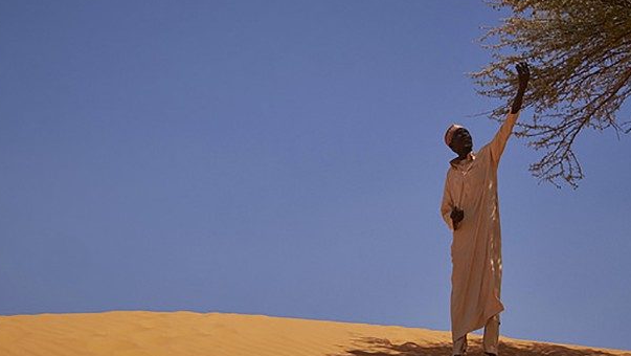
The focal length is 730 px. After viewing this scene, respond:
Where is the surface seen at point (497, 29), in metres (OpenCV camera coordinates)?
(2.74, -2.23, 10.88)

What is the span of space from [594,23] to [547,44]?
2.77 feet

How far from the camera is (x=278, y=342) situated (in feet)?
28.7

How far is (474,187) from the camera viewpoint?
313 inches

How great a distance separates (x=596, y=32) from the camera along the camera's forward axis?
32.0 feet

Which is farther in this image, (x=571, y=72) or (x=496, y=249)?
(x=571, y=72)

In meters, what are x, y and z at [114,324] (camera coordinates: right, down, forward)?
(-2.56, 1.86, 9.36)

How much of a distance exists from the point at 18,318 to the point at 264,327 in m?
3.27

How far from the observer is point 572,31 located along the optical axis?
9860mm

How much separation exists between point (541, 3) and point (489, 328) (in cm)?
456

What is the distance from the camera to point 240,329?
9520mm

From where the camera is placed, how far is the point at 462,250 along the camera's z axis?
797 centimetres

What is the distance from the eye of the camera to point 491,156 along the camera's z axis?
7.95 meters

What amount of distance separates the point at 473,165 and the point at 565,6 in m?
2.98

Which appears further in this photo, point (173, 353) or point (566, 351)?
point (566, 351)

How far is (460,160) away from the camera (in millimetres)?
8200

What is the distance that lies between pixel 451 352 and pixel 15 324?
18.0ft

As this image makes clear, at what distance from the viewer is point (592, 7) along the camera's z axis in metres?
9.45

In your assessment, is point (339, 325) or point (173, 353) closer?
point (173, 353)

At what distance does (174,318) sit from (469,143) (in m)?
4.72

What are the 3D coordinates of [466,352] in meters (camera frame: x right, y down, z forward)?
(1.89, 2.19, 9.15)
